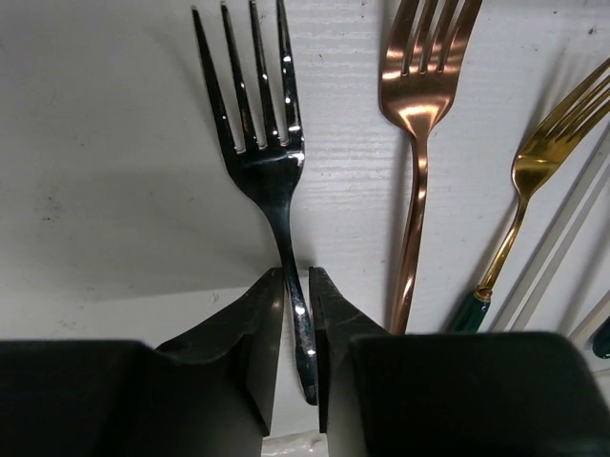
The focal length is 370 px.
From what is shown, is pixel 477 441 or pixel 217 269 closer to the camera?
pixel 477 441

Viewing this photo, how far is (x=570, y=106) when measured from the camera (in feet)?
0.440

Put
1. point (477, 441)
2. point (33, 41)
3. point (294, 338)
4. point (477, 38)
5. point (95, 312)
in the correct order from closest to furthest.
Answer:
point (477, 441)
point (33, 41)
point (477, 38)
point (95, 312)
point (294, 338)

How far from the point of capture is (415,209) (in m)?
0.142

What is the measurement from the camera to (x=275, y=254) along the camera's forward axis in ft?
0.470

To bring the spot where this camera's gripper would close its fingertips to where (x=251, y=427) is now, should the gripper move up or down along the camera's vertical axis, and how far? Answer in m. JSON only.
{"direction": "down", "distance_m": 0.024}

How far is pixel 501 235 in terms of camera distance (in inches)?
6.53

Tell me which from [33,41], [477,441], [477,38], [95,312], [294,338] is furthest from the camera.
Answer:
[294,338]

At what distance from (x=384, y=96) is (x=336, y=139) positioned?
0.020 metres

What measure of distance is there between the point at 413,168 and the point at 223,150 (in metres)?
0.067

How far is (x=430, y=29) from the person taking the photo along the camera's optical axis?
110 mm

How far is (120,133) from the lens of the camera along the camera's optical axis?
10.7 centimetres

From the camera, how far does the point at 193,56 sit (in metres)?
0.101

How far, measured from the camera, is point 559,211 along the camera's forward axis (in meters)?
0.165

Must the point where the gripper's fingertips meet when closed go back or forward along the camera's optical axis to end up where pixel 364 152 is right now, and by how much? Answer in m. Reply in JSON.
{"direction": "back", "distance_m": 0.021}

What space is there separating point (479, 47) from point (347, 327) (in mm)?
98

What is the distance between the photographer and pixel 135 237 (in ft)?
0.415

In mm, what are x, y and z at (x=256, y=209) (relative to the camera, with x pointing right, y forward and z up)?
(-18, 131, 8)

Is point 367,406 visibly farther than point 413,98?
No

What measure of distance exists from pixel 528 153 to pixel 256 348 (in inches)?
4.98

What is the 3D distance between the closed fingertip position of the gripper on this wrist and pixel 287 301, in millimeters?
16

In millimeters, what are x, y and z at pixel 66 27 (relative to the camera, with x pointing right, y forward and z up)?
(-60, 91, 51)

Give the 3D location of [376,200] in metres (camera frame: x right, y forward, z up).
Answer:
(0.026, 0.140, 0.013)

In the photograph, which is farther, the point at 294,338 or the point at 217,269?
the point at 294,338

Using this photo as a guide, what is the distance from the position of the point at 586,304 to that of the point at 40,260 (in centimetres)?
26.7

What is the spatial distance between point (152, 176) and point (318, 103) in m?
0.057

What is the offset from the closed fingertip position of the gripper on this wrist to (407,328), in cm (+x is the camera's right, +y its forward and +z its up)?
(5.6, 3.8, -3.2)
